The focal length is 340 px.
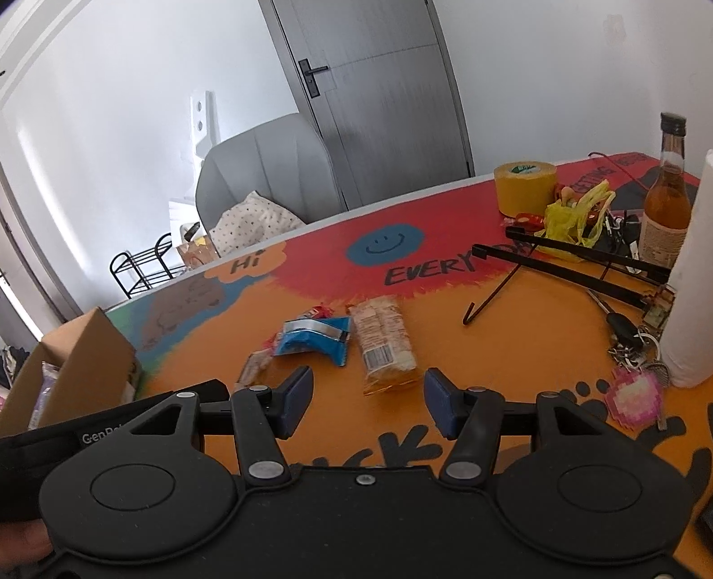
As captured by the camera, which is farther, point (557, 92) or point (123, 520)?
point (557, 92)

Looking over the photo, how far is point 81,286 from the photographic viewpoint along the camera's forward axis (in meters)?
2.212

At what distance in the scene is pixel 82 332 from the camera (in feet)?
0.848

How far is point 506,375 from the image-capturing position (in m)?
0.207

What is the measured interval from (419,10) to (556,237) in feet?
5.800

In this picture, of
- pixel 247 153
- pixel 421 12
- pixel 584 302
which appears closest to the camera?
pixel 584 302

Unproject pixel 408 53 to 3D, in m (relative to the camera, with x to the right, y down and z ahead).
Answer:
(0.265, -1.262, 1.461)

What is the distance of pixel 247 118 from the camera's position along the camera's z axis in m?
1.641

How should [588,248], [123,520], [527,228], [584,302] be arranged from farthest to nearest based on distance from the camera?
[527,228] → [588,248] → [584,302] → [123,520]

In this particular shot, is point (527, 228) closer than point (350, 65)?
Yes

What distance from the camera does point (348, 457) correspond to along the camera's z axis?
0.647 ft

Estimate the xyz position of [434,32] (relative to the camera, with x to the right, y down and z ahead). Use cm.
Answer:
(40.6, -138.2, 137.9)

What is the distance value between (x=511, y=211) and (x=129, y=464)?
39.9 centimetres

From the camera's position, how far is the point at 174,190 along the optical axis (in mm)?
1844

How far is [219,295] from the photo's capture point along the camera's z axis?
0.436 meters

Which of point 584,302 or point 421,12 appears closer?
point 584,302

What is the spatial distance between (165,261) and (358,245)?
1899 millimetres

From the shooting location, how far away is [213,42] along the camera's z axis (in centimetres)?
135.5

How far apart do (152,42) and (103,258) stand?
1655 millimetres

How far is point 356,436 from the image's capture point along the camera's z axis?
209 mm

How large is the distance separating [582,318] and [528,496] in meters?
0.227

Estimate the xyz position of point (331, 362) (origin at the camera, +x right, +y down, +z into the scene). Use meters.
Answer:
(-0.021, 0.060, 0.271)

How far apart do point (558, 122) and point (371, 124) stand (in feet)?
3.768
